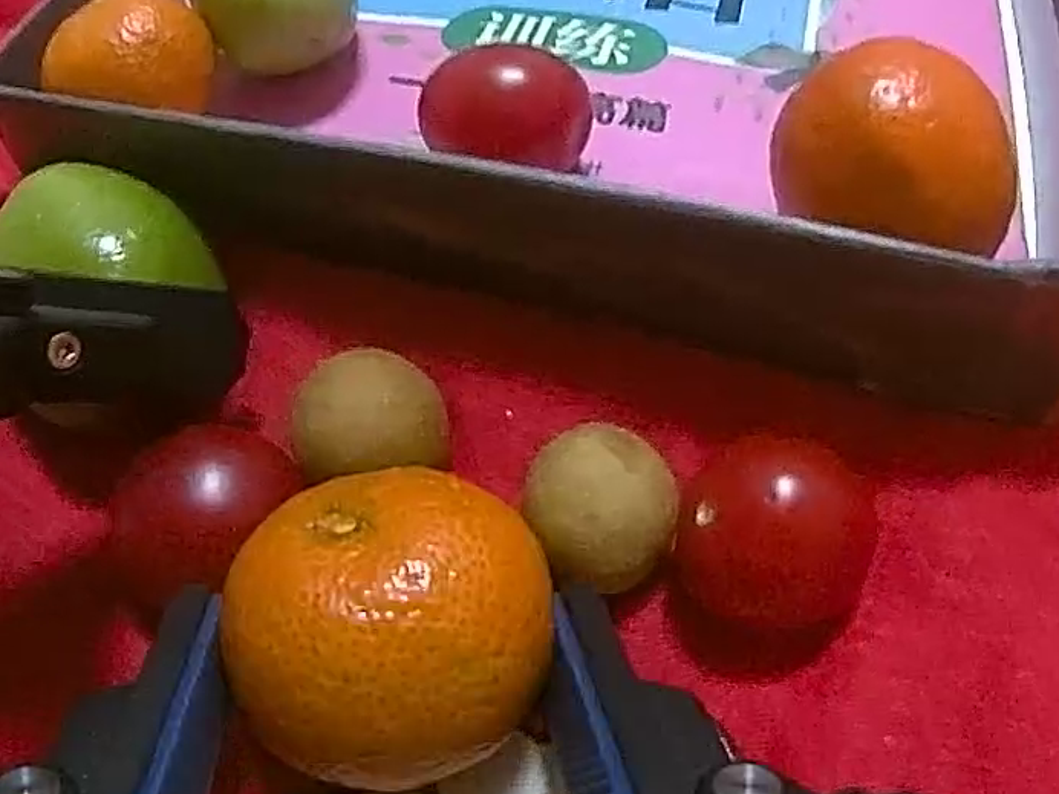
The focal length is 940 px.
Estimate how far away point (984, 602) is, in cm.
11.2
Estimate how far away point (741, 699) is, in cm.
11.7
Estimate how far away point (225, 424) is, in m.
0.16
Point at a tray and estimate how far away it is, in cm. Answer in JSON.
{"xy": [983, 335], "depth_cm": 11.8}
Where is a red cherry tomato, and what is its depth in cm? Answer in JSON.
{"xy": [498, 100], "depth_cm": 15.6}
